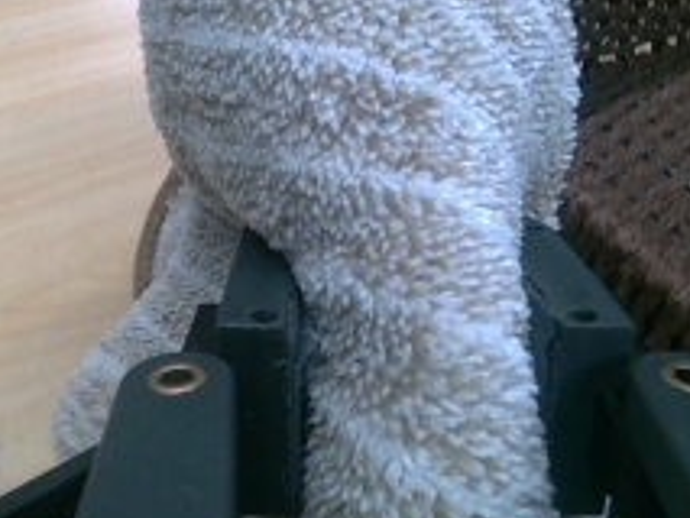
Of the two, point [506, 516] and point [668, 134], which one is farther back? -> point [668, 134]
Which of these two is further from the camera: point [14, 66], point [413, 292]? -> point [14, 66]
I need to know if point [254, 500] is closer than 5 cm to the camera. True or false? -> false
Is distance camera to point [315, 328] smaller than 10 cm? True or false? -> true
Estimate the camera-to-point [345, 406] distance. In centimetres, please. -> 8.0 cm
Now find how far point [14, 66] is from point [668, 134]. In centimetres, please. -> 29.2 cm
